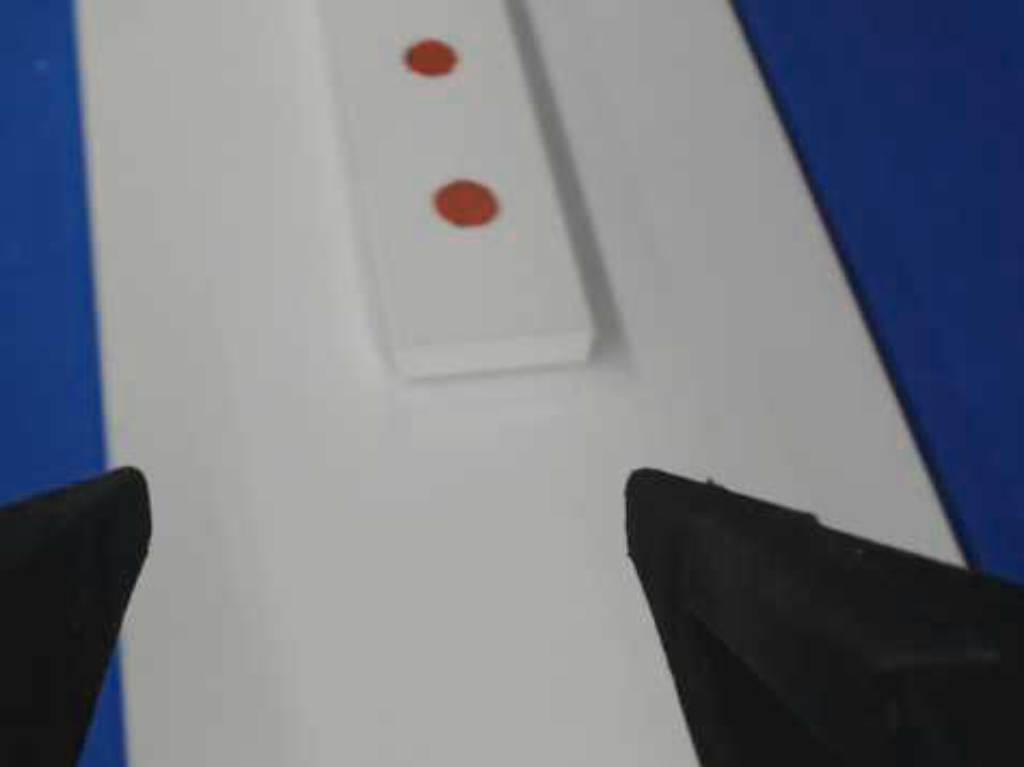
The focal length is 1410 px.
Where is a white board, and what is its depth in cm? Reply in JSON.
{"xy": [368, 653], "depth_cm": 34.8}
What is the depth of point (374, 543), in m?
0.364
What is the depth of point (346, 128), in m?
0.429
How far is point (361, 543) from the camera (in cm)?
36.4
